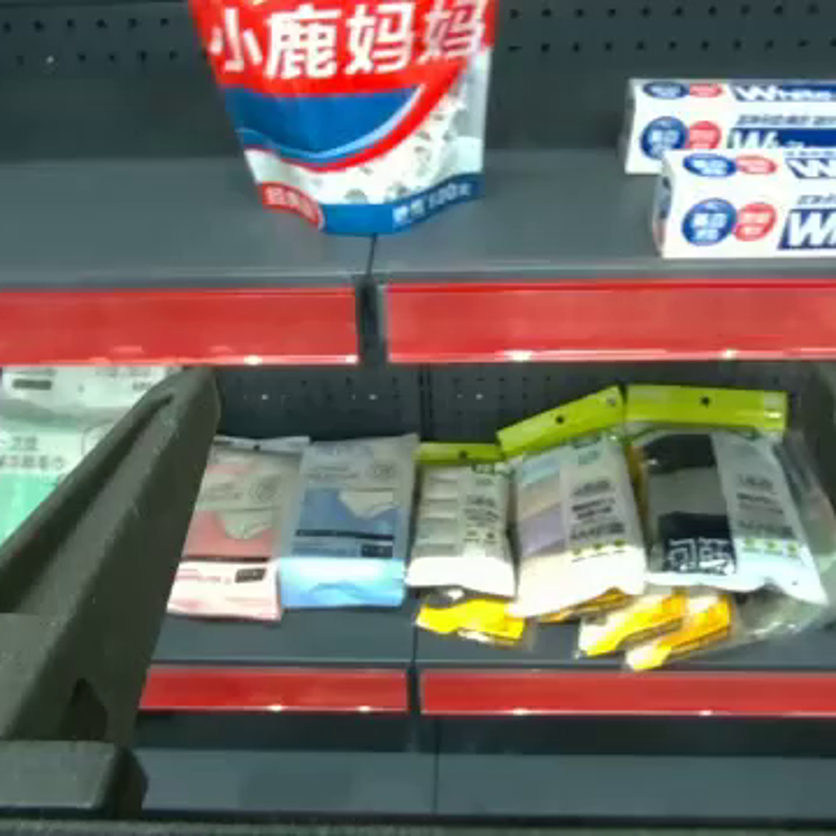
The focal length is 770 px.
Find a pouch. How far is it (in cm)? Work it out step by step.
Location: (344, 105)
Edge pixels: (231, 118), (484, 118)
Apparent span = 484 − 231 = 253 px
True span ≈ 13.4 cm
Distance = focal length × true span / apparent span = 770 × 13.4 / 253 = 40.8 cm
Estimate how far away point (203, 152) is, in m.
0.522
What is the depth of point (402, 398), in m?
0.870
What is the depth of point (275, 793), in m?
0.979
